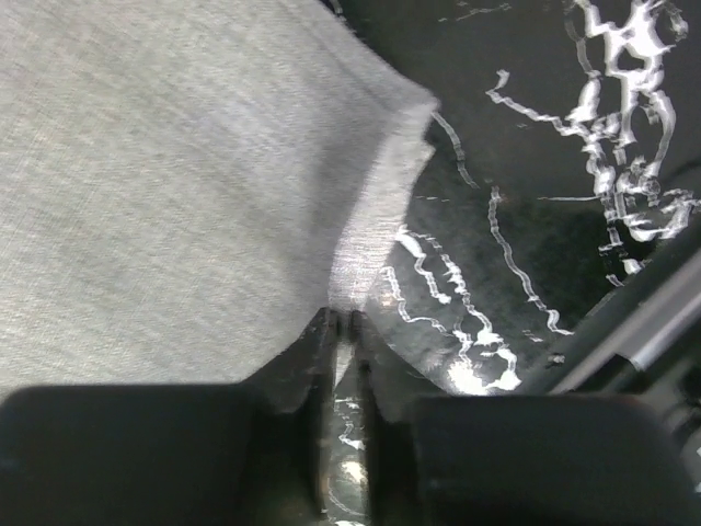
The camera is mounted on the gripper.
### Say the depth of the spot at pixel (144, 263). Measure in millimetres. A rough figure will do.
about 150mm

### Depth of the spot at pixel (9, 343) from the viewer? Measure in millimetres. A rough figure will do.
about 144mm

### How far are the spot at pixel (242, 16) and the spot at pixel (9, 343) from each other? Measure in millimetres. A rough figure will do.
about 135mm

### If I'm looking through this camera, how far away is the spot at pixel (239, 369)? Measure in millimetres. A rough figure will do.
about 169mm

